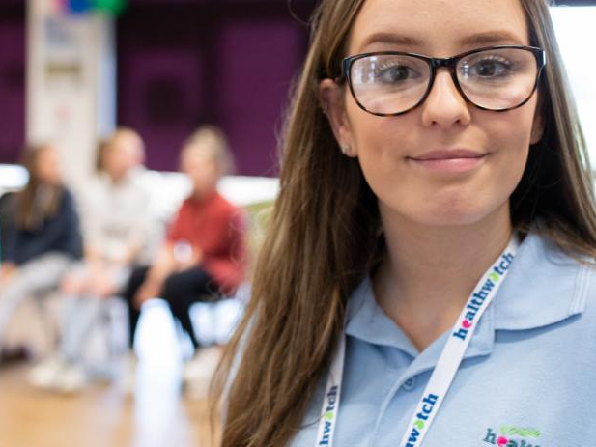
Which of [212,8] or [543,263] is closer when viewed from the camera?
[543,263]

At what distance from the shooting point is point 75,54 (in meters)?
8.82

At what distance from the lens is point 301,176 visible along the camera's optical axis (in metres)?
1.26

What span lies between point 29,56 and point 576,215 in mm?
8641

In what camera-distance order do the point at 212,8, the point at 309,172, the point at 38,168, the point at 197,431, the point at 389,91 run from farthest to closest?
the point at 212,8 > the point at 38,168 > the point at 197,431 > the point at 309,172 > the point at 389,91

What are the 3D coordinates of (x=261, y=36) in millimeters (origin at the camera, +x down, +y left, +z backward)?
(-1408, 277, -8429)

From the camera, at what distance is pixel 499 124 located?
41.6 inches

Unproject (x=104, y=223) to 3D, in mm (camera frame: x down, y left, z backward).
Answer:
(0, 1006, -5792)

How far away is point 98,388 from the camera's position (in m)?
5.48

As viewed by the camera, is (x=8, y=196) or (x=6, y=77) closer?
(x=8, y=196)

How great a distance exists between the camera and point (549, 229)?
117 cm

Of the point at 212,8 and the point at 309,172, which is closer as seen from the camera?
the point at 309,172

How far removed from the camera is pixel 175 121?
8843 millimetres

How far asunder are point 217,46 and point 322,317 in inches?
298

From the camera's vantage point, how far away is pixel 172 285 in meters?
5.34

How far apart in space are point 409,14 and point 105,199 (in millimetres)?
4857

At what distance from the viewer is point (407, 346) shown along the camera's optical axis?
1170 mm

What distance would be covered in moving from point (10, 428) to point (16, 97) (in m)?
5.22

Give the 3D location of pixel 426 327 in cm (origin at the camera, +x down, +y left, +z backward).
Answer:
(11, -13, -118)

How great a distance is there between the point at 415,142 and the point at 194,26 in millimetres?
7854

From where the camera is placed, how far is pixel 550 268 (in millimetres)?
1125

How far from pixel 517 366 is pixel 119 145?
4844 mm

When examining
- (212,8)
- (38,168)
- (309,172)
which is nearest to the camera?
(309,172)
